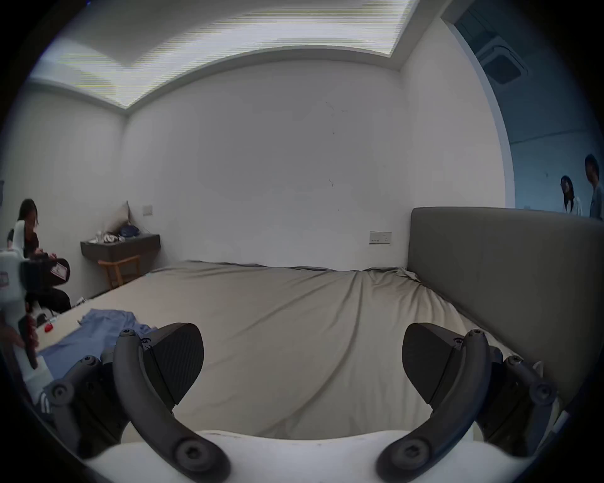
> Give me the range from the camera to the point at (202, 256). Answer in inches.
approx. 55.8in
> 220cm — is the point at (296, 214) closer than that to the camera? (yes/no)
yes
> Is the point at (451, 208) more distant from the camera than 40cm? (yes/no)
yes
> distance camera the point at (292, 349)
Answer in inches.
approx. 20.1in
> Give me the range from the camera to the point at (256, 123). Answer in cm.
approx. 119.7cm
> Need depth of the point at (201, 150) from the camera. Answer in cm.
approx. 126.1cm
